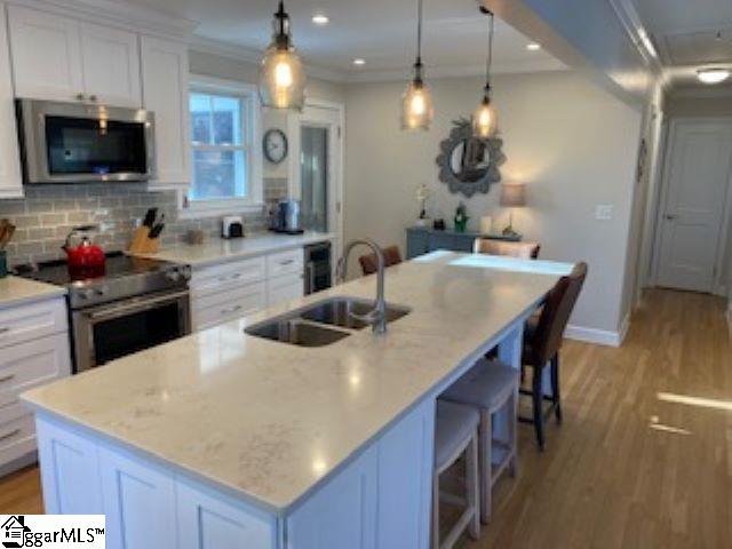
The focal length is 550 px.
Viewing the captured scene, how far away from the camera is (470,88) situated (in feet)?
17.3

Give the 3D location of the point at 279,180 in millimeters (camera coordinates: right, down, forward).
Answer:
(-816, -892, 5223)

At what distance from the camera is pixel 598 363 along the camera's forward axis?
4496mm

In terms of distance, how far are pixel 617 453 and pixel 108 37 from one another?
377 centimetres

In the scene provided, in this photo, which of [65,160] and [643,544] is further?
[65,160]

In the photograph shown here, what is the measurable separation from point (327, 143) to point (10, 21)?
134 inches

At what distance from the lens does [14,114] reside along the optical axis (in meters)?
2.82

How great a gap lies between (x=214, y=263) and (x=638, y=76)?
3351 mm

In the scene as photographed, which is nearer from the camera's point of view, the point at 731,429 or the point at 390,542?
the point at 390,542

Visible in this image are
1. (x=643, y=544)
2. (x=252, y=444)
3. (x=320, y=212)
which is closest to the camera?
(x=252, y=444)

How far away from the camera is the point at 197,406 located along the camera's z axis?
1489 millimetres

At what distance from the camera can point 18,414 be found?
9.00 ft

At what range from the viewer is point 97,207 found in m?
3.60

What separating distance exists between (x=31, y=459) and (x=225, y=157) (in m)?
2.80

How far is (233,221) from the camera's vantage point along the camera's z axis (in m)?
4.60

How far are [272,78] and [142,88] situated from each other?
185cm

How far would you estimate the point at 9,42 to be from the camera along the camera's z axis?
2779 mm

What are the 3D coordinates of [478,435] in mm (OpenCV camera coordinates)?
(490, 699, 2404)

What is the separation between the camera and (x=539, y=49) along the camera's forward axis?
444 cm

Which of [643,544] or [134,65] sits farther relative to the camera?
[134,65]

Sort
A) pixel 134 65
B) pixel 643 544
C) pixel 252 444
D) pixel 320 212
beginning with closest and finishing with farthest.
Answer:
pixel 252 444, pixel 643 544, pixel 134 65, pixel 320 212

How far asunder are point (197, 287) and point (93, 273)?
67cm

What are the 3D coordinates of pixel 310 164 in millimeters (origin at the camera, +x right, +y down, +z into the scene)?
(-574, -1141, 5715)
